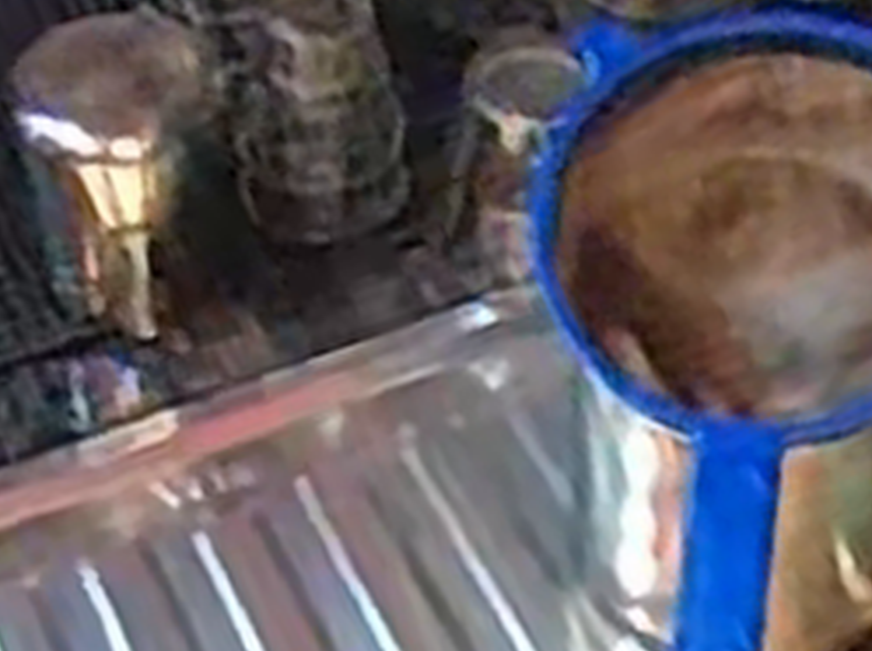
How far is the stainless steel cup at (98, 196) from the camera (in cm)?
82.7
